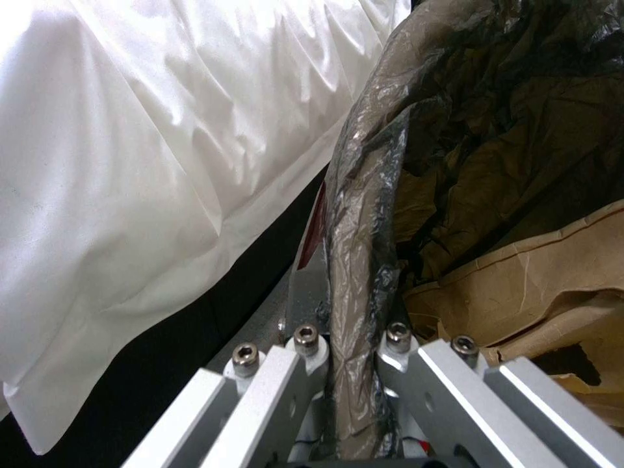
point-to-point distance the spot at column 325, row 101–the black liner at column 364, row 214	38 centimetres
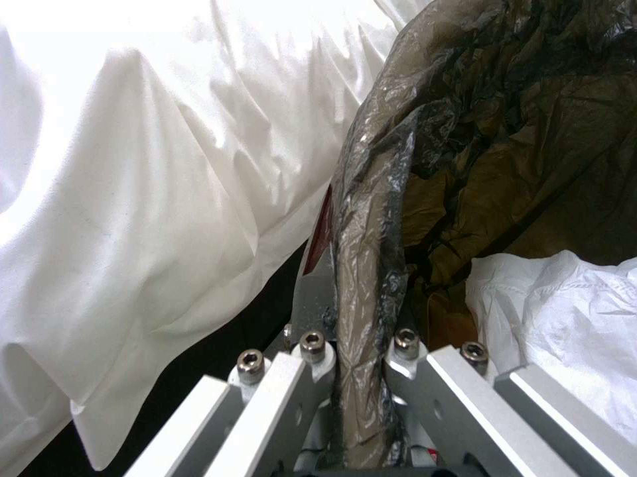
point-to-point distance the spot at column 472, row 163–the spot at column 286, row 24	27 centimetres
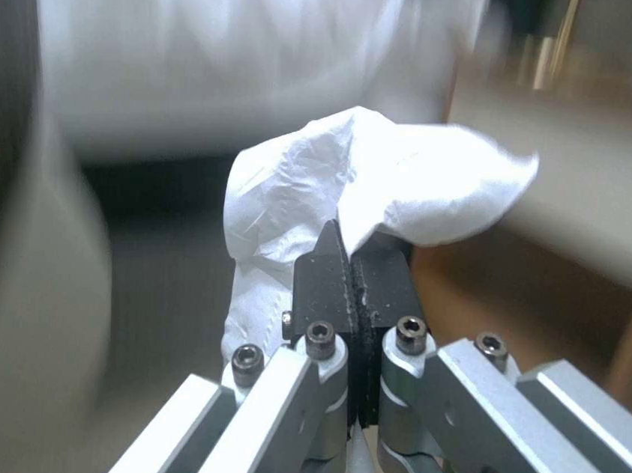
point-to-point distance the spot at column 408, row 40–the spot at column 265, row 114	24 centimetres
